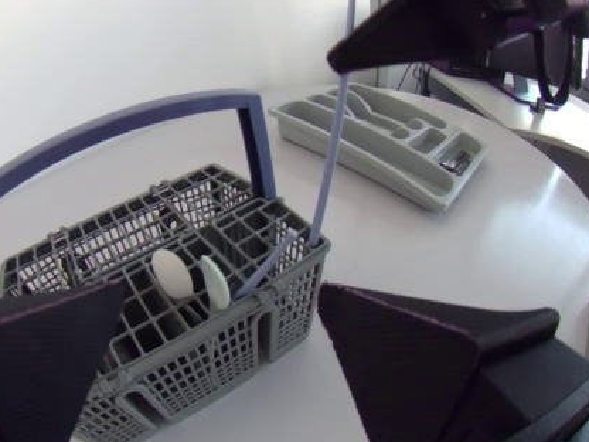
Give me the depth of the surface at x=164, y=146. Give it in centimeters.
57.5 centimeters.

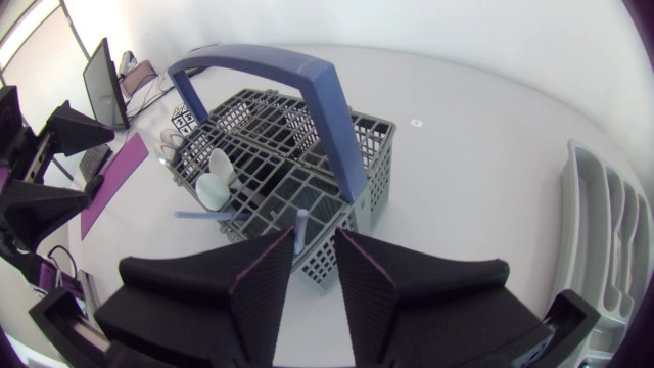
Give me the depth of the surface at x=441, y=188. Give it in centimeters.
26.6 centimeters.

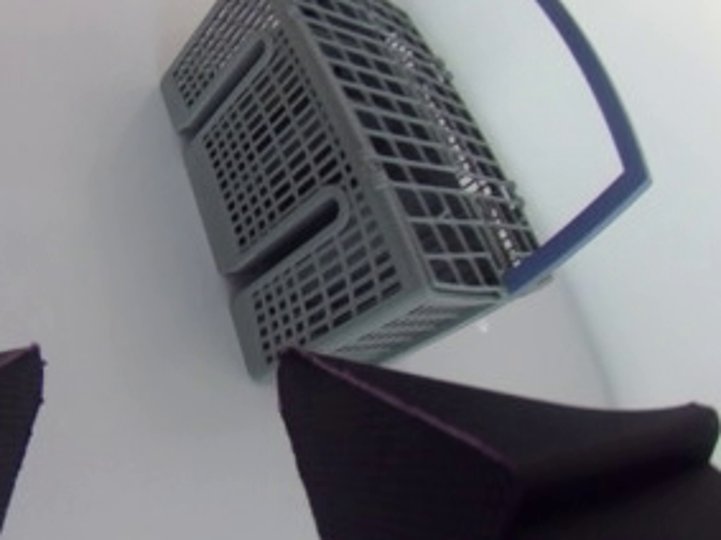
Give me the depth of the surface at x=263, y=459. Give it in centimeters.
27.9 centimeters.

